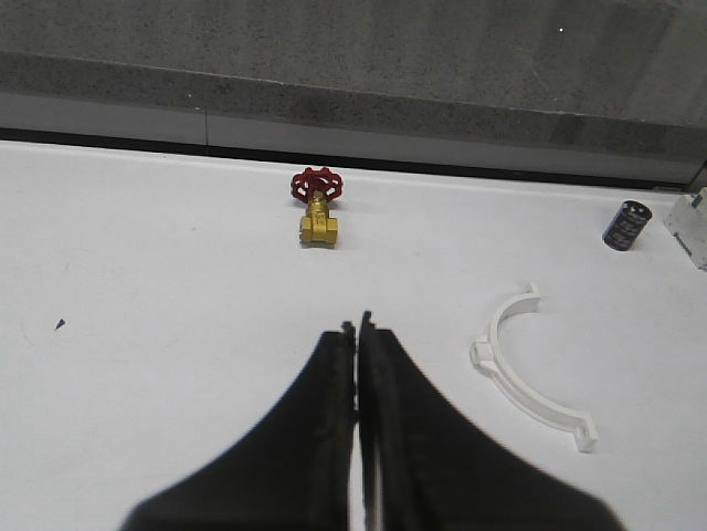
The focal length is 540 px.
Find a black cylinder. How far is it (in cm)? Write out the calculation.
Position in the image: (634, 215)
Edges: (612, 248), (641, 203)
Apparent size = √((641 - 612)² + (248 - 203)²) = 54 px
Physical size ≈ 5.4 cm
Depth = focal length · physical size / apparent size = 540 · 5.4 / 54 = 54.0 cm
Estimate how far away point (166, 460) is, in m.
0.347
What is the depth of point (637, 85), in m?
0.618
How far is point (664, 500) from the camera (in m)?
0.378
